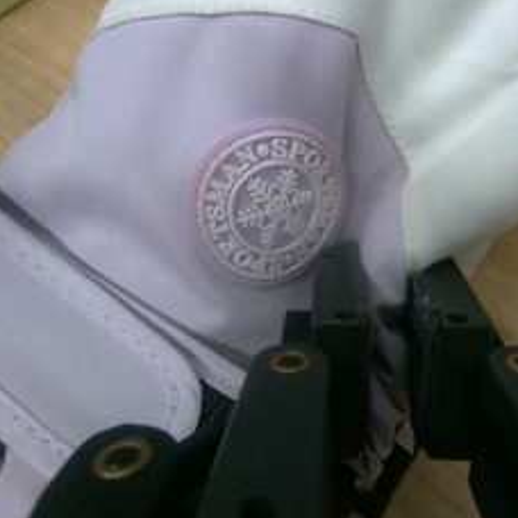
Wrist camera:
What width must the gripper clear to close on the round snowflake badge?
2.8 cm, roughly.

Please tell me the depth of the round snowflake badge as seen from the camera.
The round snowflake badge sits about 8.8 cm away.

